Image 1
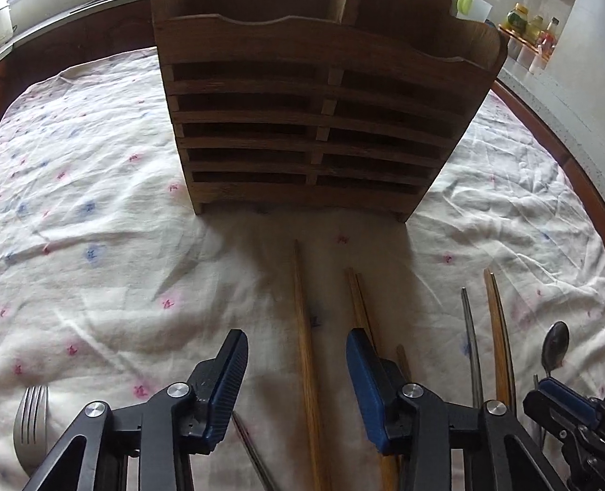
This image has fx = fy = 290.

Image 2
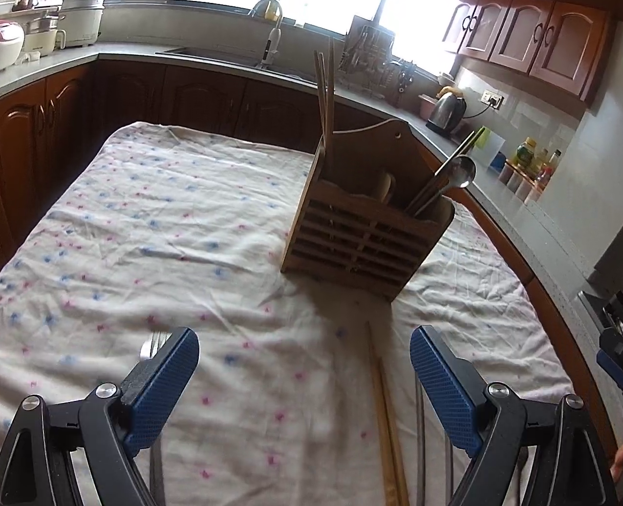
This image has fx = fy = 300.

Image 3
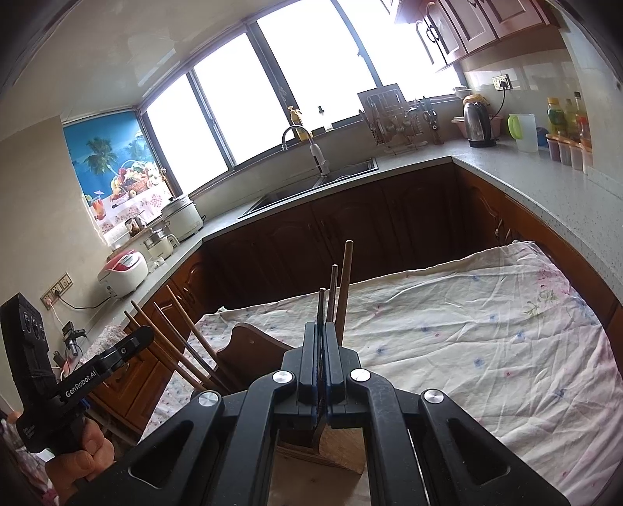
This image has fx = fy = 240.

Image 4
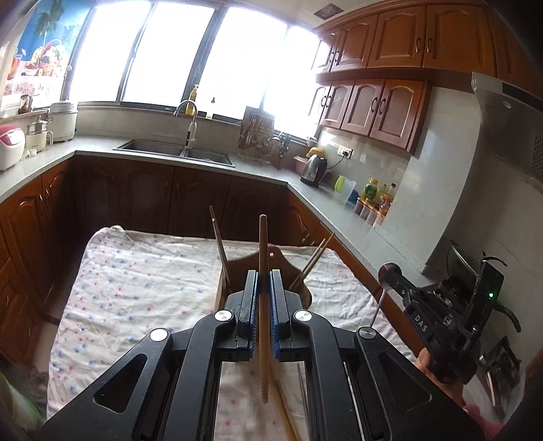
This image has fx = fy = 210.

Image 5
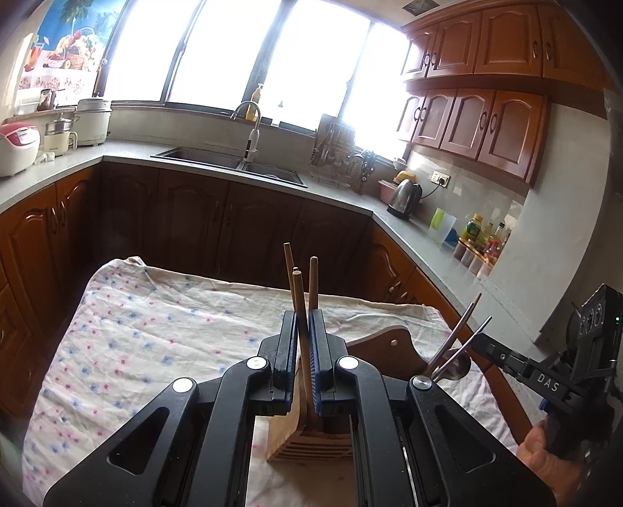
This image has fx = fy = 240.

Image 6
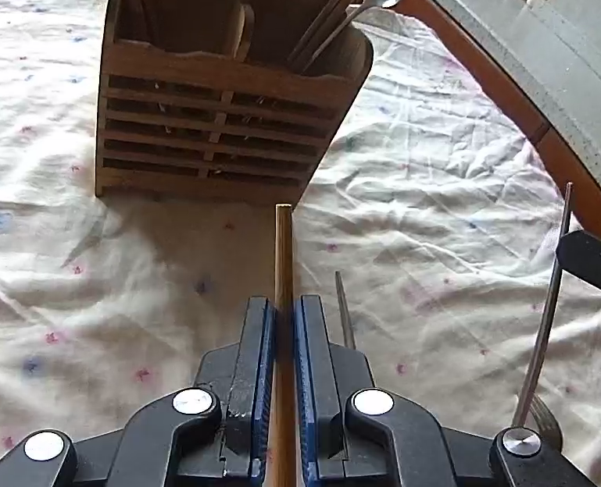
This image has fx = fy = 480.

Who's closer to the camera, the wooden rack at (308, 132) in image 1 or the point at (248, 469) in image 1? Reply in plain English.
The point at (248, 469) in image 1 is in front.
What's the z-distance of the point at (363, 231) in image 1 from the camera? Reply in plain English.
The depth is 17.7 cm.
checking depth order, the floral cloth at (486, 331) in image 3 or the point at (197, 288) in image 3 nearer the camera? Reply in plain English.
It looks like the floral cloth at (486, 331) in image 3 is nearer.
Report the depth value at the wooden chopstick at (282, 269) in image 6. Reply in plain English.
Roughly 13.6 cm from the viewpoint.
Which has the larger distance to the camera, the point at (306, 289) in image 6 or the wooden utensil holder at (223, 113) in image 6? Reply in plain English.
My answer is the point at (306, 289) in image 6.
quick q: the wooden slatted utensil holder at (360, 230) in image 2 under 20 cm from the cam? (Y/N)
N.
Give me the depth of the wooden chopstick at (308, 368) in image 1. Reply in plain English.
12.8 cm from the camera.
